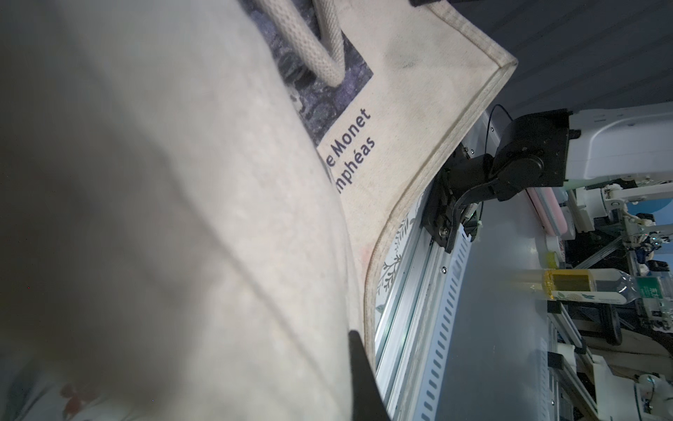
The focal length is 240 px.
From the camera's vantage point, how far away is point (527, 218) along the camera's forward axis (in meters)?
0.603

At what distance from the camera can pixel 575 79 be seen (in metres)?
0.461

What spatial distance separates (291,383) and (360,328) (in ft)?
0.169

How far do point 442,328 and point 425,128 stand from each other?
0.816 ft

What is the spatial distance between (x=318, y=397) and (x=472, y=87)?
0.243 metres

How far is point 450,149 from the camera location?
208 mm

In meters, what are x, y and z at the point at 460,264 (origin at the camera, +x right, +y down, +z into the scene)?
(0.194, 0.079, 0.369)

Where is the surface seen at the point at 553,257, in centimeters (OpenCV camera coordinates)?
(58.7, 12.1, 63.6)

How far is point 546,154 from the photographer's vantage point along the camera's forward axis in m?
0.260

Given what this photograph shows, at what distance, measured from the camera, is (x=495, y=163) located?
303 mm

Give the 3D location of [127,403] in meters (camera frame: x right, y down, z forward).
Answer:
(-0.116, 0.100, 0.130)

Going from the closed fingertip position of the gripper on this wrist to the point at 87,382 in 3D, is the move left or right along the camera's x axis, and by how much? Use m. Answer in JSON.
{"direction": "left", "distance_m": 0.131}

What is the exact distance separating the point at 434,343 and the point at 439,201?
0.181 m

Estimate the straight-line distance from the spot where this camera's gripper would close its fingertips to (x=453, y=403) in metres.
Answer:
0.310

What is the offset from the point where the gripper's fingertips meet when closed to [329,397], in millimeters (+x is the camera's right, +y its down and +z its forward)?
(-2, -2, -30)

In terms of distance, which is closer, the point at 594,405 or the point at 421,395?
the point at 421,395

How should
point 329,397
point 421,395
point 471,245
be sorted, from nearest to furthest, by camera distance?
point 329,397 < point 421,395 < point 471,245

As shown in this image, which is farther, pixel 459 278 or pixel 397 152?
pixel 459 278

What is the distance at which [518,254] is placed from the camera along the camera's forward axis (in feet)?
1.700

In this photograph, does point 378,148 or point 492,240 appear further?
point 492,240

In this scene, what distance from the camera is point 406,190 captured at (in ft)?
0.656

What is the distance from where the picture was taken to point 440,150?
0.679 feet

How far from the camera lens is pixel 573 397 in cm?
55.9

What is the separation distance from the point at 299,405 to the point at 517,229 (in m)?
0.646

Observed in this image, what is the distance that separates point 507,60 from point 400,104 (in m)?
0.101

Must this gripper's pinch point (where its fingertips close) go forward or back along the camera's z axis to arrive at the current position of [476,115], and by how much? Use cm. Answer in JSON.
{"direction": "forward", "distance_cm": 11.4}

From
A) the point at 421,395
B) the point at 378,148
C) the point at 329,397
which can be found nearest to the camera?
the point at 329,397
